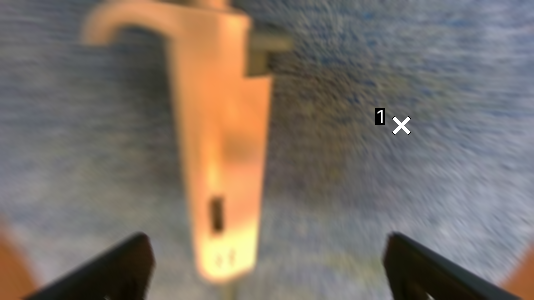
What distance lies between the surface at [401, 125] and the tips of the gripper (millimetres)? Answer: 77 mm.
